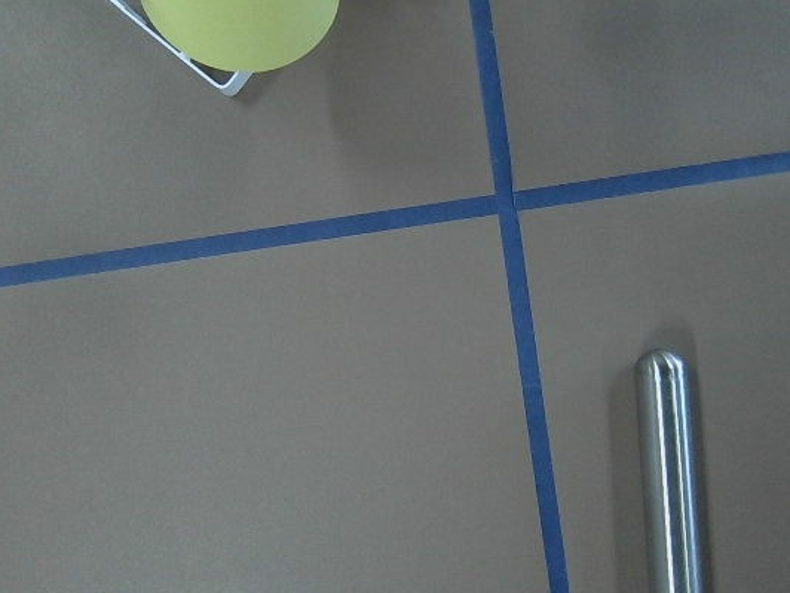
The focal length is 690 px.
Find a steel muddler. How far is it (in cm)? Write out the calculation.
Location: (671, 513)
Edge pixels: (647, 515), (699, 512)
Apparent size = √((699 - 647)² + (515 - 512)²) = 52 px
Real size ≈ 2.7 cm
Distance = focal length × real size / apparent size = 690 × 2.7 / 52 = 35.8 cm
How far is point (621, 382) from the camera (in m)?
0.350
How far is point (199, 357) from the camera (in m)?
0.354
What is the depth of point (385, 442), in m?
0.355
